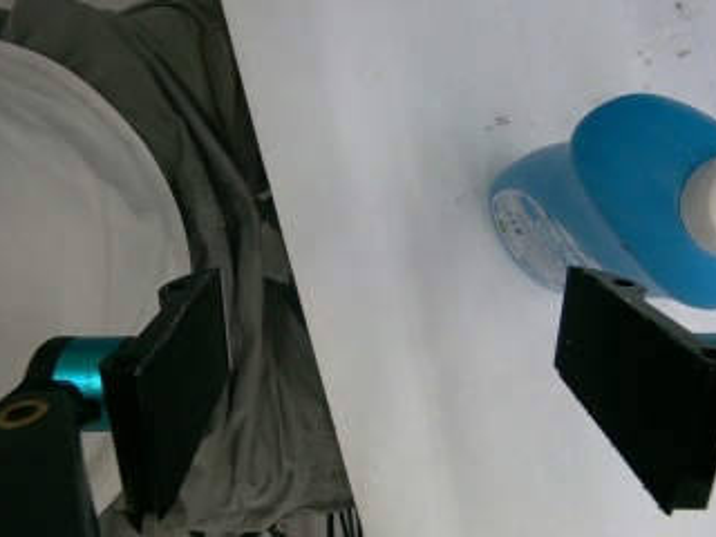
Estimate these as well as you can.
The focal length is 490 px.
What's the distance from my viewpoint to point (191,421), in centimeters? 8.3 cm
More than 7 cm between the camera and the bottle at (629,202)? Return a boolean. true
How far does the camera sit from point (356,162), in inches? 13.2 in
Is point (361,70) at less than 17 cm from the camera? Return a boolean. false
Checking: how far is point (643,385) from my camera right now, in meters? 0.080 m
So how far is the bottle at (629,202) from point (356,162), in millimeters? 198 mm
